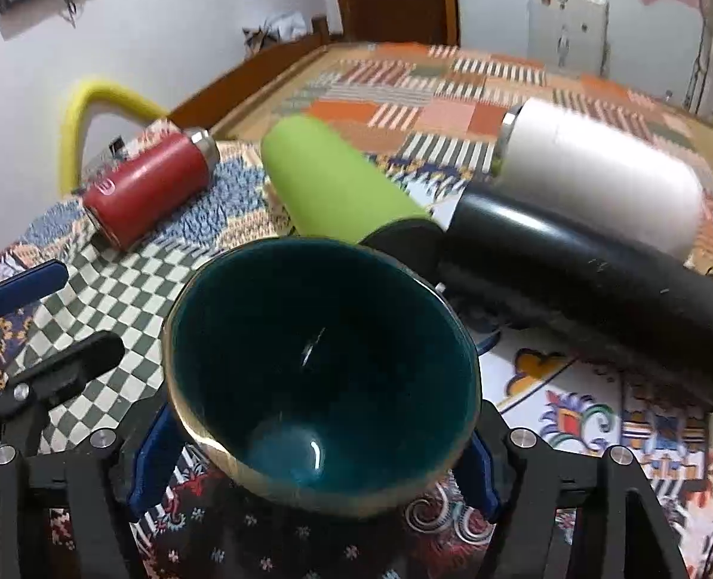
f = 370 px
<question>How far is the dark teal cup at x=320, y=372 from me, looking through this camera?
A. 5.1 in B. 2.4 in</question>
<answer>A.</answer>
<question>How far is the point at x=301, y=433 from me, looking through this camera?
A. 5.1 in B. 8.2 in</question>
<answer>A.</answer>
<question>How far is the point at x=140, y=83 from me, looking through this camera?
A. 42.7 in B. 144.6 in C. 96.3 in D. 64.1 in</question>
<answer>A.</answer>
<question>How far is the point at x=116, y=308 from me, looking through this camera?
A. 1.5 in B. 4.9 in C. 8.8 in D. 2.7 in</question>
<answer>C.</answer>
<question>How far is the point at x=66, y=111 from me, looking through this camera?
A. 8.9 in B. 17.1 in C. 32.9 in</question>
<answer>C.</answer>
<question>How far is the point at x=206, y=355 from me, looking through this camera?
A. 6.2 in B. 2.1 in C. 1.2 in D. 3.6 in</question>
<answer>D.</answer>
